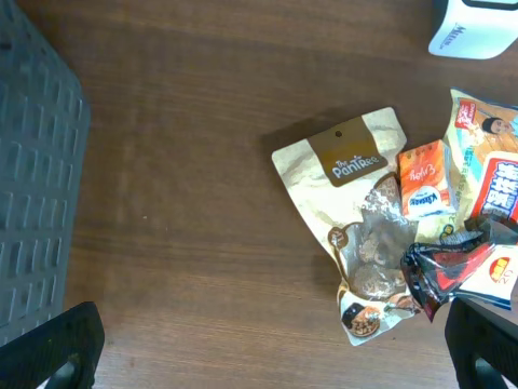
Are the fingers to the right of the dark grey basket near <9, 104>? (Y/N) Y
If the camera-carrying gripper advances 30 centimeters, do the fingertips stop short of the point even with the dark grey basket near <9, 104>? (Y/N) N
